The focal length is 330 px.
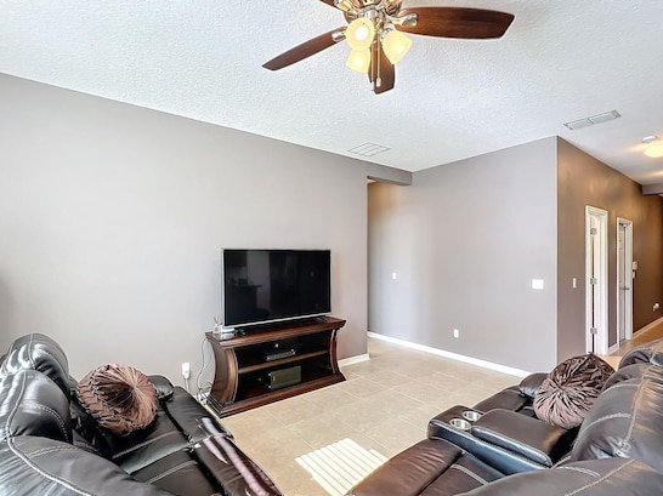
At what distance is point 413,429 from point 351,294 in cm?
201

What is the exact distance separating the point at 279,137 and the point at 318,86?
1195 mm

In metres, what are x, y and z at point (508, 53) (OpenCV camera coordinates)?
(1.16, -1.27, 2.25)

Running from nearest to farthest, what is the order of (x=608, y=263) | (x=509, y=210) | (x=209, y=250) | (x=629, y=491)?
(x=629, y=491) → (x=209, y=250) → (x=509, y=210) → (x=608, y=263)

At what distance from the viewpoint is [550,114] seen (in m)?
3.17

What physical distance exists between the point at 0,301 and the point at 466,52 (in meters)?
3.68

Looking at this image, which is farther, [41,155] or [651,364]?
[41,155]

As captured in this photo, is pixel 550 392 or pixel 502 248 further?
pixel 502 248

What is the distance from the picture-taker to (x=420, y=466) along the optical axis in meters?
1.40

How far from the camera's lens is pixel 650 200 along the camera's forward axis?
6559 millimetres

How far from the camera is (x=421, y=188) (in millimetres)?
5187

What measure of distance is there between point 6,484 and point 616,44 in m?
3.26

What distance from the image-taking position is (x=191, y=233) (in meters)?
3.21

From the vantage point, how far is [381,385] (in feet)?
11.8

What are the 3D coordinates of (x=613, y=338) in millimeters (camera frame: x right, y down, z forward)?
(4296, 1398, 4996)

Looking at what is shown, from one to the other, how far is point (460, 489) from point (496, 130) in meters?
3.40

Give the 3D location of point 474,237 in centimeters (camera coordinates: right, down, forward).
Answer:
(192, -13, 448)

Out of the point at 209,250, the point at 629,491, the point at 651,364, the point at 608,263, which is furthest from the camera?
the point at 608,263

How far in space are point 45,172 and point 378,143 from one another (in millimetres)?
3133

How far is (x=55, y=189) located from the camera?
263cm

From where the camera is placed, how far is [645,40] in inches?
82.3

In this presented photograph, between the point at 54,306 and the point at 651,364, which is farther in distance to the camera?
the point at 54,306

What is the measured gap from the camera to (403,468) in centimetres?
137
